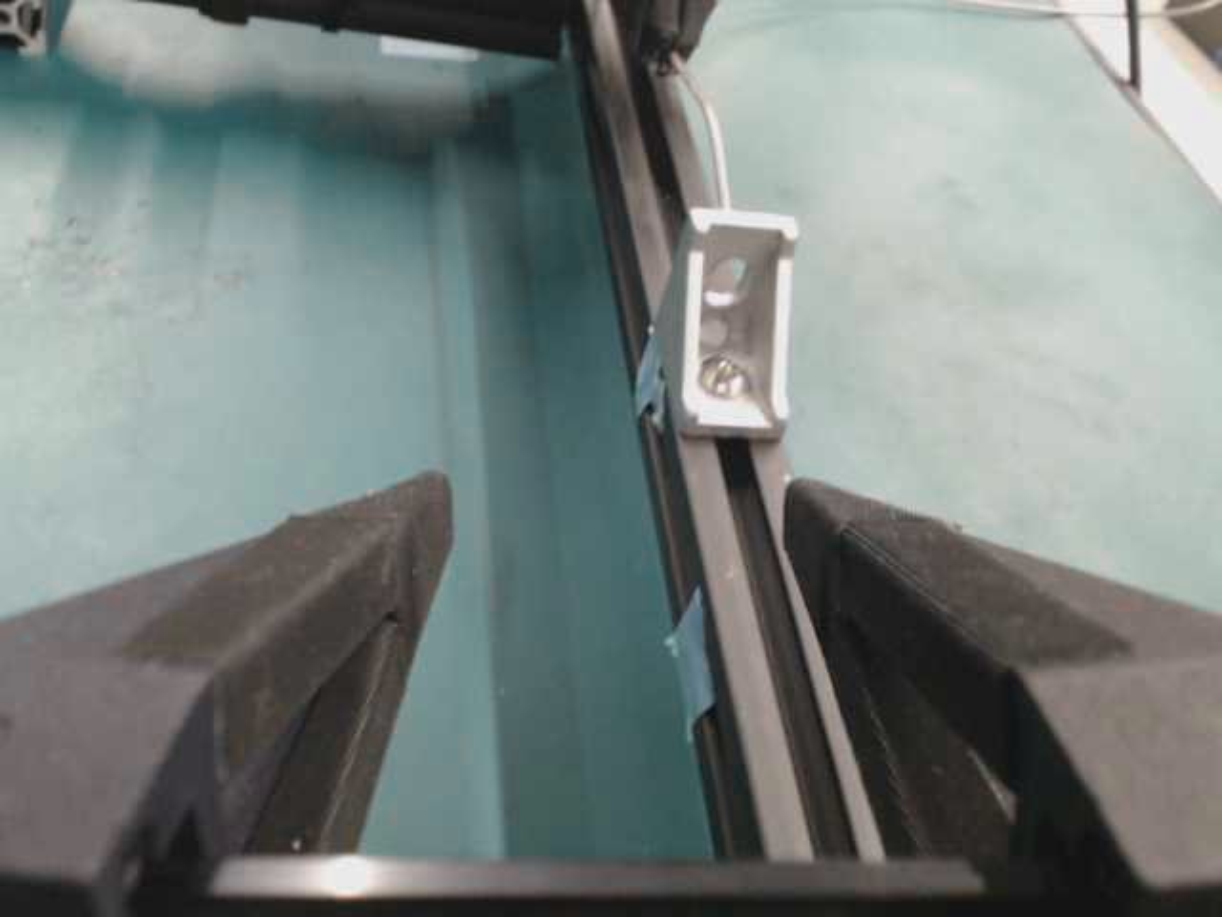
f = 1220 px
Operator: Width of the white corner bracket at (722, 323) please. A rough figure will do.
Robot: 23 mm
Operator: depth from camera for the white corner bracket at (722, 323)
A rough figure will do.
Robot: 220 mm
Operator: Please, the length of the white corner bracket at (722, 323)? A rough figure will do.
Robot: 38 mm
